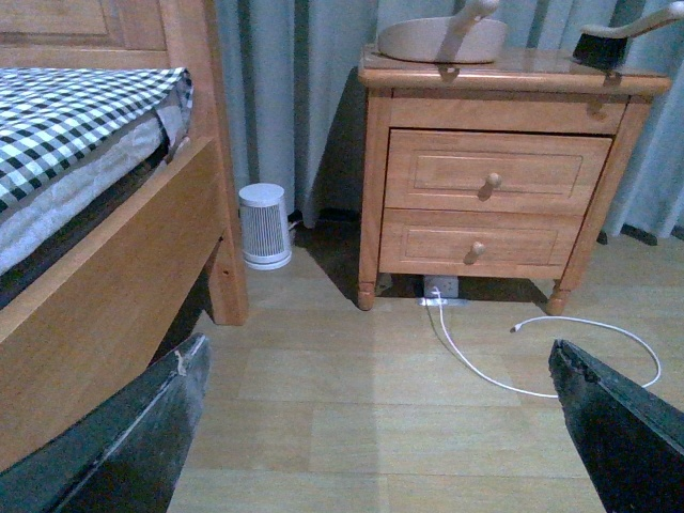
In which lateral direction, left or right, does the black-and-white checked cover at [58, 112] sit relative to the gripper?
Left.

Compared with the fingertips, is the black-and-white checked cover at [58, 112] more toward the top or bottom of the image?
The black-and-white checked cover at [58, 112] is nearer the top of the image than the fingertips.

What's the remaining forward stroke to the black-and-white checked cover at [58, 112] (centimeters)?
33 cm in the pointing direction.

